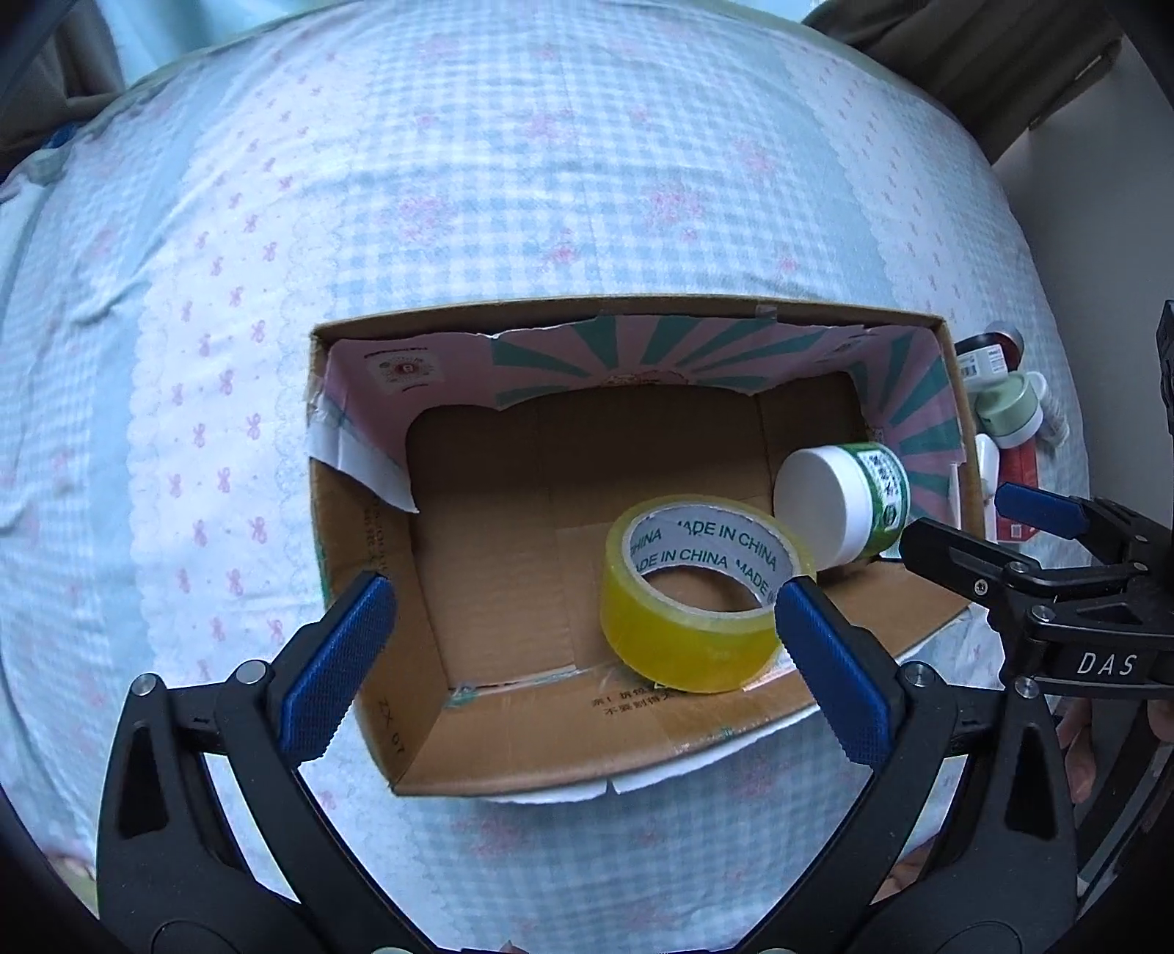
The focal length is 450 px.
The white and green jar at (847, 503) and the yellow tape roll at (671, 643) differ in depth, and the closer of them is the yellow tape roll.
